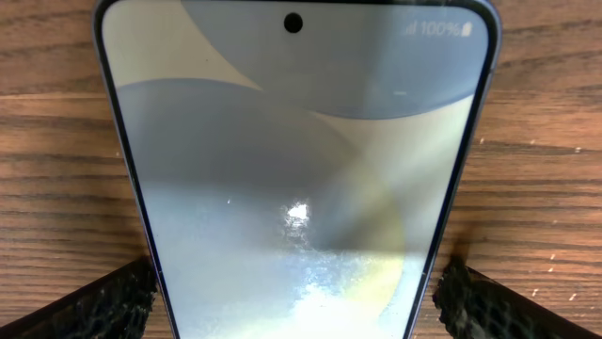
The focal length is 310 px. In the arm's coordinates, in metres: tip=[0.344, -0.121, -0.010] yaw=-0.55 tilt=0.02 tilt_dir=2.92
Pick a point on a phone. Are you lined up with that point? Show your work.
Phone: pixel (295, 104)
Where the gripper would land: (298, 278)
Offset right in the image ≈ -0.001 m
Offset up in the image ≈ 0.055 m
Image right, in the arm's axes = (cos(yaw), sin(yaw)) = (cos(-0.55), sin(-0.55)) = (0.853, -0.523)
Image up, in the arm's axes = (-sin(yaw), cos(yaw)) = (0.523, 0.853)
Move = offset right · image right + offset up · image up = -0.001 · (0.853, -0.523) + 0.055 · (0.523, 0.853) = (0.028, 0.047) m
New position = tip + move = (0.344, -0.121) + (0.028, 0.047) = (0.372, -0.074) m
Length of the move = √(0.028² + 0.047²) = 0.055 m
Lined up (within 0.02 m)? 0.055 ≥ 0.02, so no
